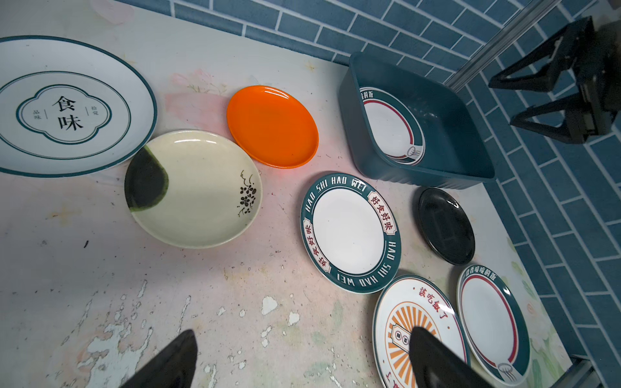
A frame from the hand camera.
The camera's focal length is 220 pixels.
The horizontal offset in the image from the tool tip to the cream plate located at column 192, row 179 is 5.5 inches to the left.
In the tool frame, the up-or-down offset from the tool line to the orange plate located at column 272, row 127 is 1.7 inches up.
From the hand's current position, the orange plate located at column 272, row 127 is to the left.
The forward distance from the fingertips along the gripper's pointing direction to the orange plate located at column 272, row 127 is 12.8 inches.
The left-right offset of the lettered plate located at column 348, row 224 with respect to the end effector is 3.1 inches to the right.
